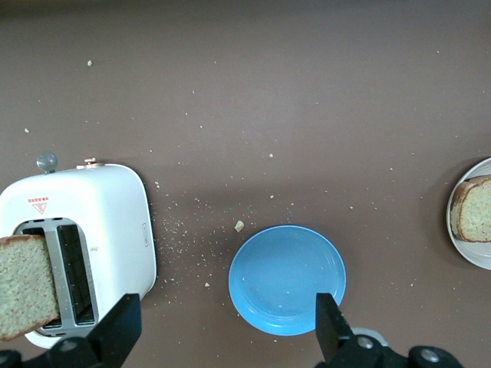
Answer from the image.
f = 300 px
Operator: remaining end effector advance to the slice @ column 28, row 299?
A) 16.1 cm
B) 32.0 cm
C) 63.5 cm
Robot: A
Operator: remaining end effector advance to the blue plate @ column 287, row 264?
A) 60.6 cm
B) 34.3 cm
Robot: B
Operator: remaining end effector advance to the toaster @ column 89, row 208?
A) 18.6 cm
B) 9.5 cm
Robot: A
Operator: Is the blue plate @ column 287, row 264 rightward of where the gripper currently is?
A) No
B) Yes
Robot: B
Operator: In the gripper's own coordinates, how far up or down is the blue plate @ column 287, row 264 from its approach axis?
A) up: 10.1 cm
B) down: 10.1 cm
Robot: B
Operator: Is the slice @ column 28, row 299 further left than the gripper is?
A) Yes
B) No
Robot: A
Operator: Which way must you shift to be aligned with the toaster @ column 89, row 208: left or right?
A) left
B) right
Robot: A
